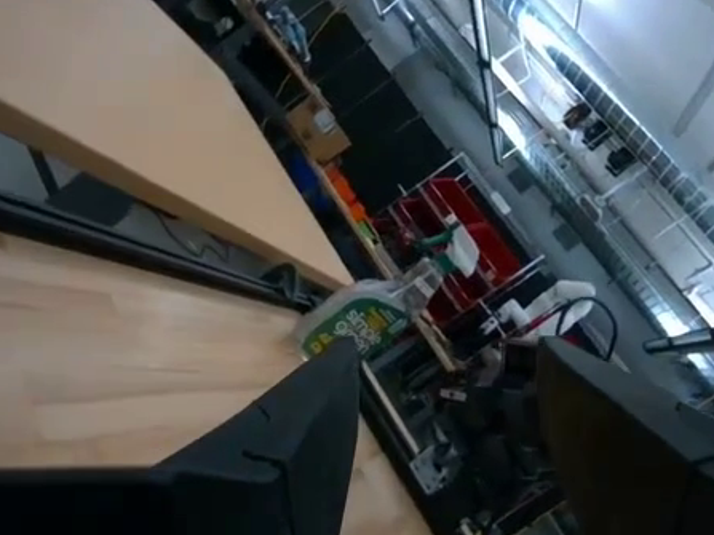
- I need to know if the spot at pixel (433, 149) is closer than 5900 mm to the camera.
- yes
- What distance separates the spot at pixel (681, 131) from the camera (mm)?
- around 3411 mm
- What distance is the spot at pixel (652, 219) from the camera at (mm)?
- around 4046 mm
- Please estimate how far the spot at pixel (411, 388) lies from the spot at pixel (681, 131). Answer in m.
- around 2.735 m
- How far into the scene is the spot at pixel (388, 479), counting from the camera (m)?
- around 0.705 m
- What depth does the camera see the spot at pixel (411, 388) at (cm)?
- around 406.5 cm
